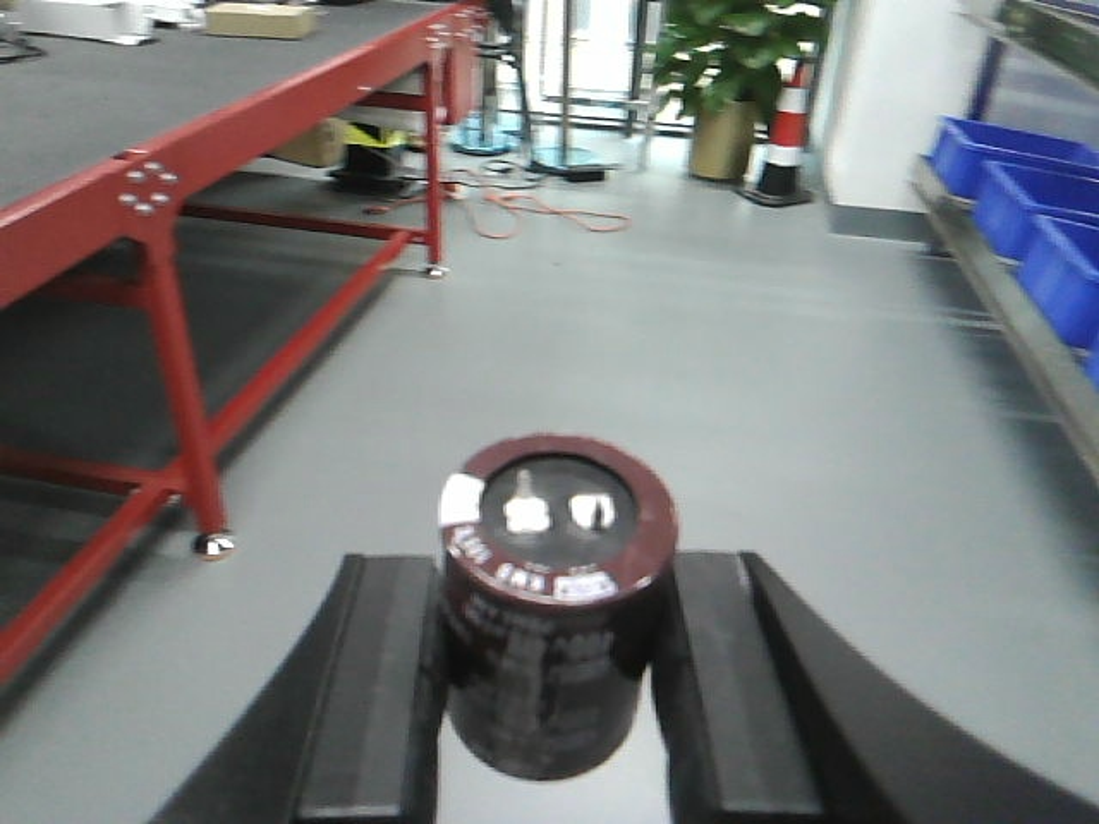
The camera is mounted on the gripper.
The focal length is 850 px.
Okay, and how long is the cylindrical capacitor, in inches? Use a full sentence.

The overall length of the cylindrical capacitor works out to 2.0 in.

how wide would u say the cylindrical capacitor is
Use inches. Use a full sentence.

The true width of the cylindrical capacitor is 1.1 in.

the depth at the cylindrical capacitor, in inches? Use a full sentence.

The camera sees the cylindrical capacitor at a depth of 4.3 in.

